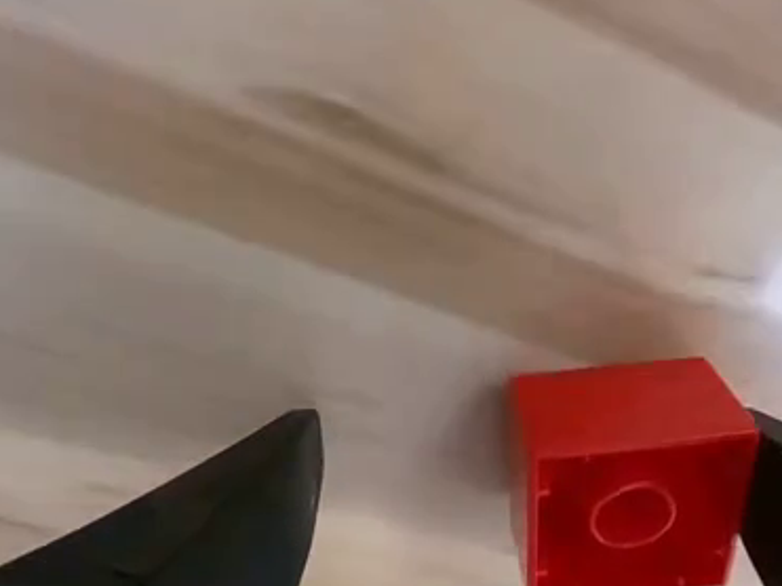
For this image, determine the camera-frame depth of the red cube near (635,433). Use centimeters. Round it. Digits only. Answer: 10
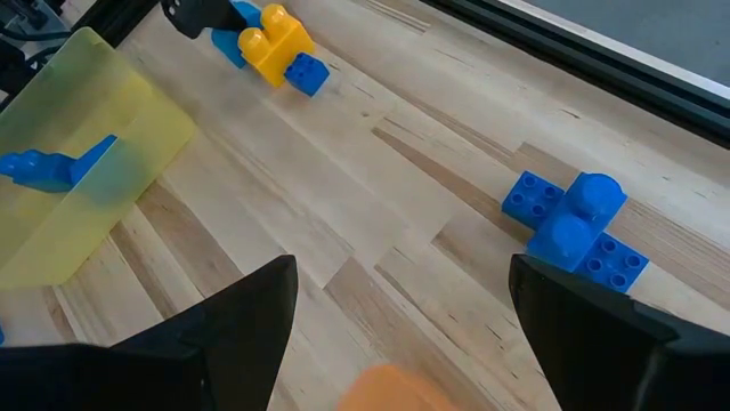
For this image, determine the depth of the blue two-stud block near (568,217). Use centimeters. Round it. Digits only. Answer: 23
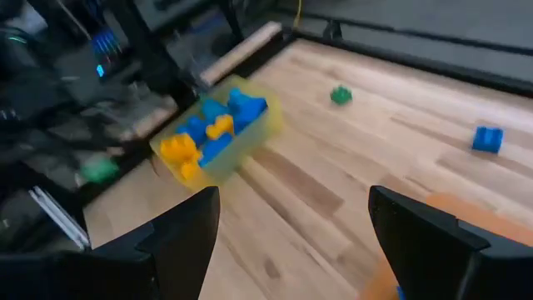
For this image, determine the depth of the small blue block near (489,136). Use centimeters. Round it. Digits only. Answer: 40
